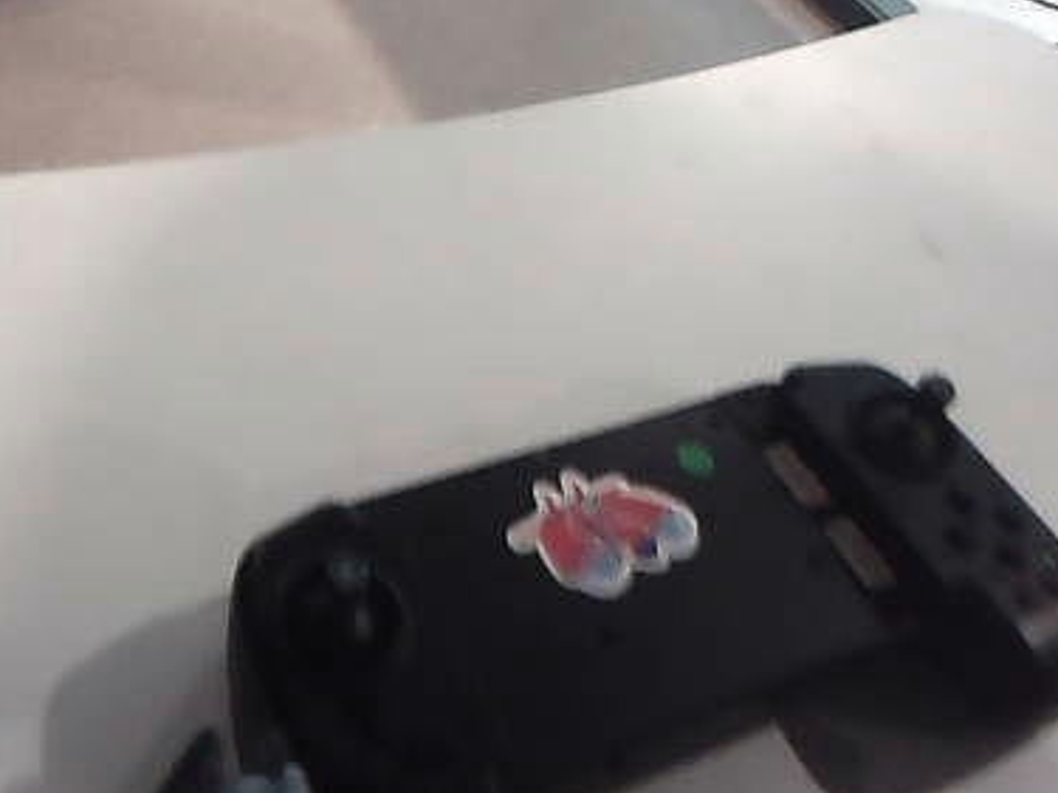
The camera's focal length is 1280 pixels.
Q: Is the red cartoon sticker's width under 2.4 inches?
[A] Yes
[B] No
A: A
